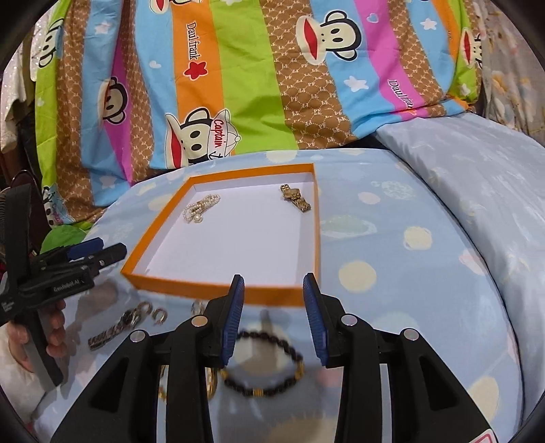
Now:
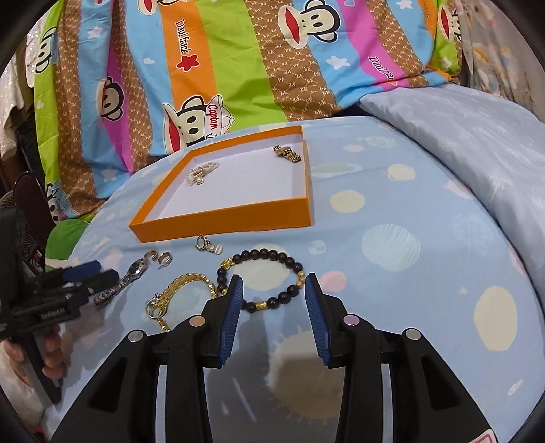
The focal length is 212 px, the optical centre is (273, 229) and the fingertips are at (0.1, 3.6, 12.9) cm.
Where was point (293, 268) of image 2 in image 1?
[293, 358]
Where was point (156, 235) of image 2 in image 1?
[150, 286]
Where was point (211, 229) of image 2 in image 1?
[208, 295]
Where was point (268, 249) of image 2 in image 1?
[269, 334]
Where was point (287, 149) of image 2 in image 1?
[296, 194]
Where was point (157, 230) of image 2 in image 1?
[151, 284]
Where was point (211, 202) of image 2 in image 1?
[209, 252]
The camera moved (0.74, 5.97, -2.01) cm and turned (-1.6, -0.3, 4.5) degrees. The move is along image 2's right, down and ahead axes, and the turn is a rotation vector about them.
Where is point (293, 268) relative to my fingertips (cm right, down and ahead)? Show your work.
Same point in image 1: (293, 358)
Lens distortion: too large to triangulate
Estimated depth ~ 15.7 cm
Right of the camera = (x - centre x) * depth / focal length = (293 - 273) * 15.7 / 212 = 1.5 cm
Down from the camera = (y - centre y) * depth / focal length = (268 - 229) * 15.7 / 212 = 2.9 cm
Offset = (right, down, depth) - fingertips = (1.5, 2.9, 15.7) - (0.1, 3.6, 12.9) = (1.4, -0.7, 2.8) cm
Between the fingers? no
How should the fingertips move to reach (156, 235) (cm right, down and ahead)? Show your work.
Same point in image 1: (150, 286)
Lens distortion: too large to triangulate
Estimated depth ~ 21.6 cm
Right of the camera ~ -13.4 cm
Down from the camera ~ 0.7 cm
Offset = (right, down, depth) - fingertips = (-13.4, 0.7, 21.6) - (0.1, 3.6, 12.9) = (-13.5, -2.9, 8.7) cm
Between the fingers? no
